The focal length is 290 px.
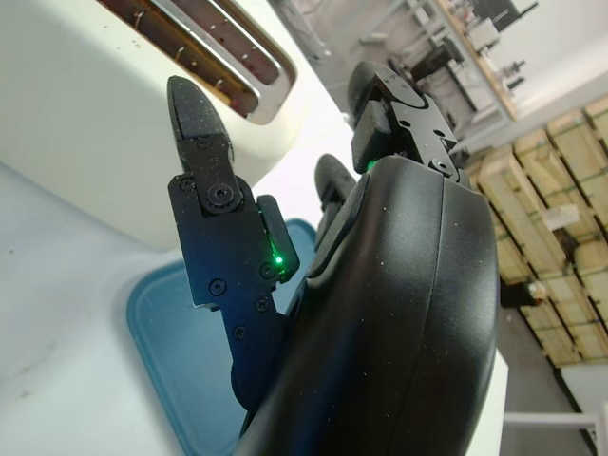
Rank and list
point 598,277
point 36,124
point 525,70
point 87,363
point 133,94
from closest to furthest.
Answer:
point 133,94 → point 36,124 → point 87,363 → point 598,277 → point 525,70

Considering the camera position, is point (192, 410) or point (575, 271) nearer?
point (192, 410)

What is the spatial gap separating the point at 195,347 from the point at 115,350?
53 millimetres

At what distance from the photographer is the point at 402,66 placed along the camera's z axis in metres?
2.447

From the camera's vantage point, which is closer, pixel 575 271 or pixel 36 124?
pixel 36 124

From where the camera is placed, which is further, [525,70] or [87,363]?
[525,70]

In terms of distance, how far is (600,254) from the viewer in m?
2.064

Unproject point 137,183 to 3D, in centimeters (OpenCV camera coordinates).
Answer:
(-9.1, -2.3, 16.6)

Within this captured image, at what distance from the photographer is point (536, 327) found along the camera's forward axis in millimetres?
2449

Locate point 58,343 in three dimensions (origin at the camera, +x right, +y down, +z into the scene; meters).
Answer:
(-0.144, 0.073, 0.171)

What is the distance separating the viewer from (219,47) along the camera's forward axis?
0.161m

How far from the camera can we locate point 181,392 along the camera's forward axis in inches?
7.84

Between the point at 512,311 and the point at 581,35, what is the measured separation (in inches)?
92.63

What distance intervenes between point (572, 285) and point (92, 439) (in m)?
3.019

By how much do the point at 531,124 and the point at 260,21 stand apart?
9.906ft

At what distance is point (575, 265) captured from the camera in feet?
6.963

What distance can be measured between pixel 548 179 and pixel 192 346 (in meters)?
2.962

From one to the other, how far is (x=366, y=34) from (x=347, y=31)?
0.603 feet

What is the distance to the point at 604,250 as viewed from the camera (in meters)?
2.063

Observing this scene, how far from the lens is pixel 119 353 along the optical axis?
0.615 ft

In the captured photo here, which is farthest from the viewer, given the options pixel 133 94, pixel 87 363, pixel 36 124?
pixel 87 363

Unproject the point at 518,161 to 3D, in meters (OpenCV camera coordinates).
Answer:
(1.847, -0.510, 2.326)

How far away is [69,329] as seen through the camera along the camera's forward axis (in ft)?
0.582
